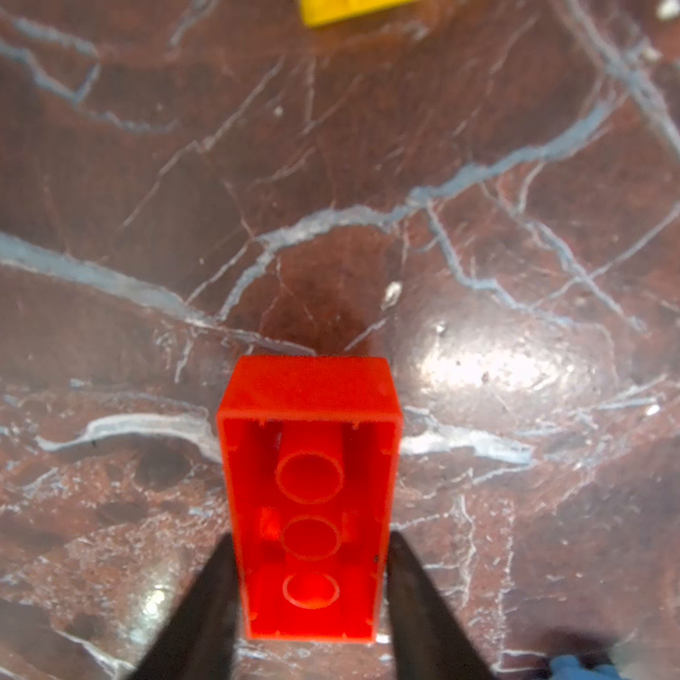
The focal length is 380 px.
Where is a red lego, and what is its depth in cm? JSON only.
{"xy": [308, 419], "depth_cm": 6.7}
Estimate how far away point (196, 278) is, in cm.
7.9
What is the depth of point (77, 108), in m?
0.067
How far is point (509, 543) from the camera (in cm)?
11.1
